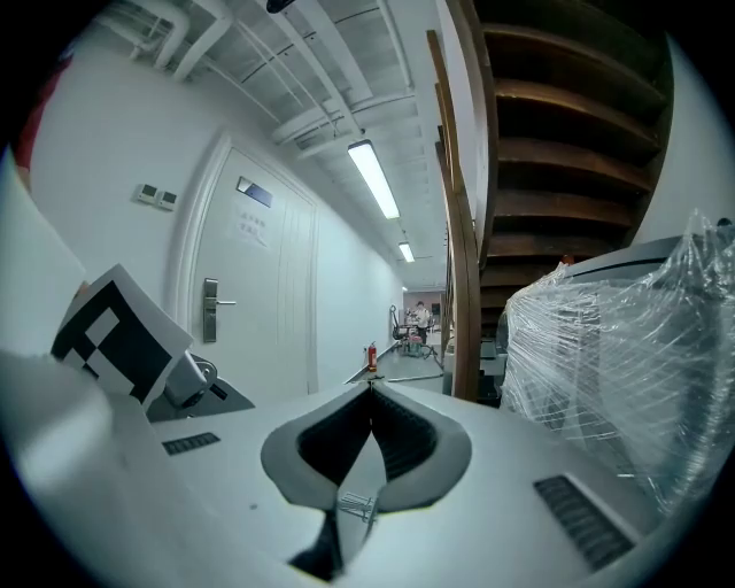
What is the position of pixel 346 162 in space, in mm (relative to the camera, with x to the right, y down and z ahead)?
(-297, -1628, 1821)

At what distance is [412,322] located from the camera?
4182 mm

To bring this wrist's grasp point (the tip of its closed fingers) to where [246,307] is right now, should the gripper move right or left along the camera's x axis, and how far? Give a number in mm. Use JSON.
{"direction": "left", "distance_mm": 863}

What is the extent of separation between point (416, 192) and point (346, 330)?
7.536 feet

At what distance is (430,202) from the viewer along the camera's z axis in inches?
101.81

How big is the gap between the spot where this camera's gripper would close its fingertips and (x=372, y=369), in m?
3.137

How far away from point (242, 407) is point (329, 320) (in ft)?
6.162

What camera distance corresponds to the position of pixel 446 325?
2.984 meters

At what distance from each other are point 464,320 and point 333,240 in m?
1.726

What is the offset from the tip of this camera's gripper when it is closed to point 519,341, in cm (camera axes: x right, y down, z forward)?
(45.4, 8.8, 31.0)

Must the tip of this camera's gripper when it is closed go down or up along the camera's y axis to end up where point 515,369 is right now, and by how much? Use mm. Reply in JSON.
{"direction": "down", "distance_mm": 193}

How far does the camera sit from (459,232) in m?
1.162

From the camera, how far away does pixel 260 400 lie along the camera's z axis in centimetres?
106.6

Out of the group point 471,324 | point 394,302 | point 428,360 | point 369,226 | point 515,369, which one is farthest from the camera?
point 394,302

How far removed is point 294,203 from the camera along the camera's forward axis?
1490mm

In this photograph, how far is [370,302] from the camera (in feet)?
10.205

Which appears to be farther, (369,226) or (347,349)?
(369,226)

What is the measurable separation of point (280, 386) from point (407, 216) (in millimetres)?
3201

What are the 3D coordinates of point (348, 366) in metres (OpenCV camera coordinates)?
(-0.306, 1.010, 2.313)

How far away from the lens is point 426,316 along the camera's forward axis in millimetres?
4052

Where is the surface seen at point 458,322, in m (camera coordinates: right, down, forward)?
(0.614, 0.190, 1.124)

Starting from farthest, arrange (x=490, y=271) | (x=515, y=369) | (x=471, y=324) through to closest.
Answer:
(x=490, y=271) > (x=471, y=324) > (x=515, y=369)

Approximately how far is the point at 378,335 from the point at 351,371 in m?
1.183

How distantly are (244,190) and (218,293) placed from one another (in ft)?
2.535

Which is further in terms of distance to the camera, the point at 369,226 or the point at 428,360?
the point at 428,360

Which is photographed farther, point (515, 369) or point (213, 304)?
point (213, 304)

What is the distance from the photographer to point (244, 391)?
37.93 inches
